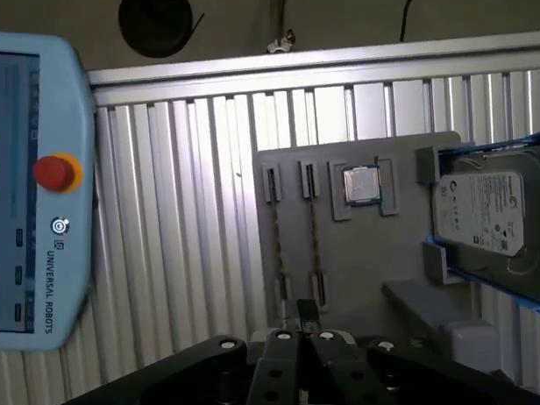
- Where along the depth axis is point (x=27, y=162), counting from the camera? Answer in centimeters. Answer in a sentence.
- The camera sees point (x=27, y=162) at a depth of 31.5cm.
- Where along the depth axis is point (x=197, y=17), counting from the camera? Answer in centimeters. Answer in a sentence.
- The camera sees point (x=197, y=17) at a depth of 114.2cm.
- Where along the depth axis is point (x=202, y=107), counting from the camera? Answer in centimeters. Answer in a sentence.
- The camera sees point (x=202, y=107) at a depth of 34.4cm.
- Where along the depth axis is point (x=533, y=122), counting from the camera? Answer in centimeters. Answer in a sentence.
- The camera sees point (x=533, y=122) at a depth of 34.7cm.
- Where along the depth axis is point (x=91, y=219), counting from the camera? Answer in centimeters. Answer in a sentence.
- The camera sees point (x=91, y=219) at a depth of 32.8cm.
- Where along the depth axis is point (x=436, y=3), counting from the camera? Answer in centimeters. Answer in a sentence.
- The camera sees point (x=436, y=3) at a depth of 113.0cm.
